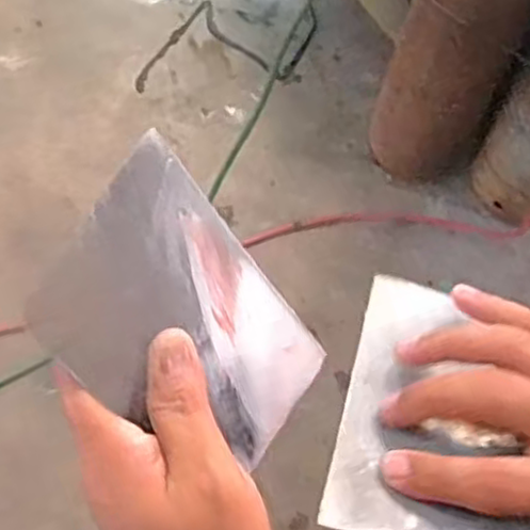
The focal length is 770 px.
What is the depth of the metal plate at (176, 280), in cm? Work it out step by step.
Endpoints: (81, 229), (308, 389)
Real size ≈ 11.5 cm
Apparent size = √((308 - 81)² + (389 - 229)²) = 278 px
Distance = focal length × real size / apparent size = 770 × 11.5 / 278 = 31.9 cm
